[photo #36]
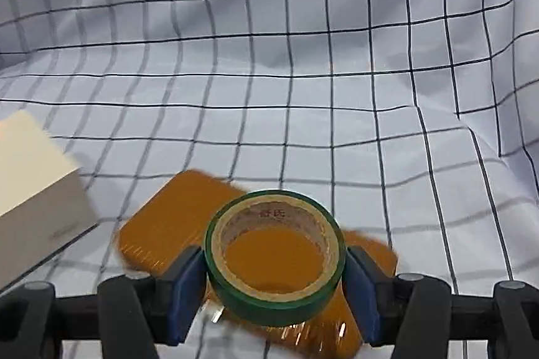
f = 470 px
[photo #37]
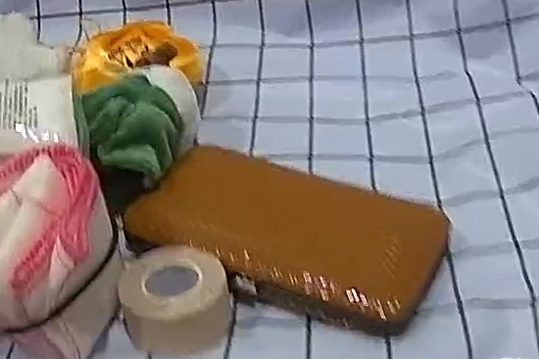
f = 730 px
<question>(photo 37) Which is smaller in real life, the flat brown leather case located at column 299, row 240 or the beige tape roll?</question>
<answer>The beige tape roll</answer>
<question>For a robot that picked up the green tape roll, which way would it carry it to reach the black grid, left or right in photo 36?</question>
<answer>Right</answer>
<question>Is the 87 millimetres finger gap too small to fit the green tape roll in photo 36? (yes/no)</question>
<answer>No</answer>
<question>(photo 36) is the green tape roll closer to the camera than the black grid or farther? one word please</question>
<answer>Closer</answer>
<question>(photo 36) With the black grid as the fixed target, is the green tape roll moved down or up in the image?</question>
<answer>Up</answer>
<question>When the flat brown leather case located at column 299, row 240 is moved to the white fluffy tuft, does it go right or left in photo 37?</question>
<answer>Left</answer>
